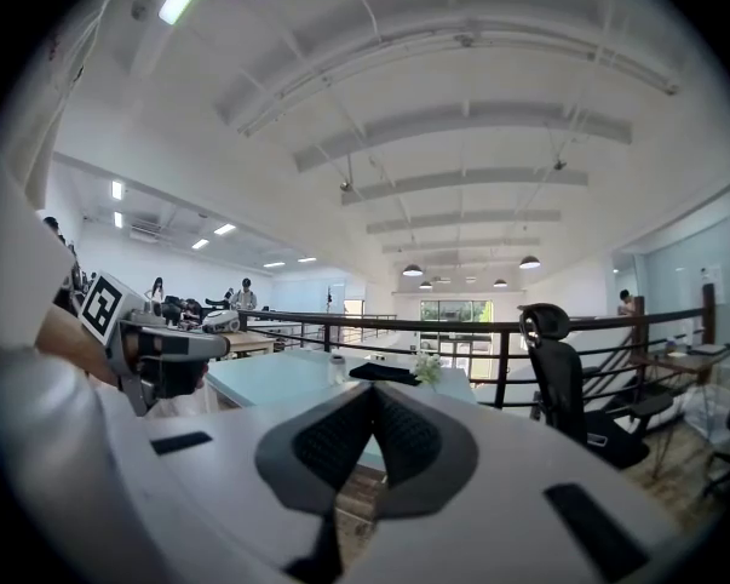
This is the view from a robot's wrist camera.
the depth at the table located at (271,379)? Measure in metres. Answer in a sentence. From where the picture was taken, the table located at (271,379) is about 0.7 m away.
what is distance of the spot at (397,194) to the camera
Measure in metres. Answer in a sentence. Relative to the camera, the spot at (397,194) sits at a depth of 3.6 m.
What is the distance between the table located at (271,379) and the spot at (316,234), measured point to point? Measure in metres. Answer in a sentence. The vector from the table located at (271,379) to the spot at (316,234) has a length of 3.5 m.
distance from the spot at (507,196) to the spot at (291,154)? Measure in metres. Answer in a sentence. The direct distance between the spot at (507,196) and the spot at (291,154) works out to 4.6 m.
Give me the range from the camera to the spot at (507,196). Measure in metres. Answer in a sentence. The range from the camera to the spot at (507,196) is 3.2 m.
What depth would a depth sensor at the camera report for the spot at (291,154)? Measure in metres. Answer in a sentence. The image puts the spot at (291,154) at a depth of 2.6 m.
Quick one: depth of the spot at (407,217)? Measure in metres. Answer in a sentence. The distance between the lens and the spot at (407,217) is 4.7 m.
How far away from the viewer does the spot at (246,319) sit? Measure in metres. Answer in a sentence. The spot at (246,319) has a depth from the camera of 2.2 m.
